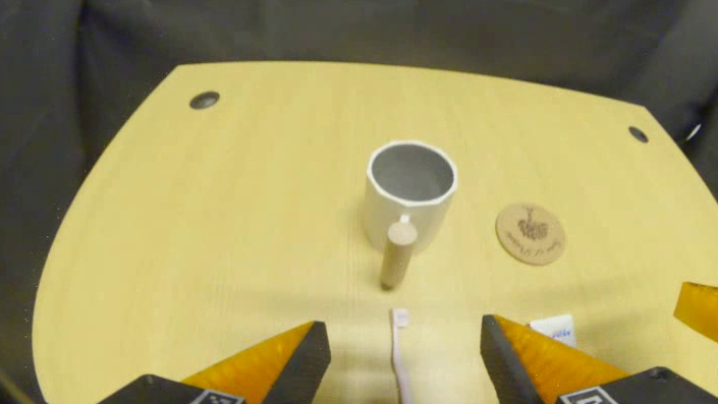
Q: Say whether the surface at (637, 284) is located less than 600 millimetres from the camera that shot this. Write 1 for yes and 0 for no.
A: 1
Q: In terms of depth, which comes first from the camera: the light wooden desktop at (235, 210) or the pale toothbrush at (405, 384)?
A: pale toothbrush
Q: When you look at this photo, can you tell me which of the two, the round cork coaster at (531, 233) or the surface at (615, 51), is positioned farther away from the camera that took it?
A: surface at (615, 51)
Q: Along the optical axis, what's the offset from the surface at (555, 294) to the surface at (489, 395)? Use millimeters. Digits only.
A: -68
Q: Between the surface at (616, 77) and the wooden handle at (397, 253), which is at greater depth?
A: surface at (616, 77)
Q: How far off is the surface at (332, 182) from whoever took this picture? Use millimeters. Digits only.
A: 423
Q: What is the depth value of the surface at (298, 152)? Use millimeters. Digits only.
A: 467
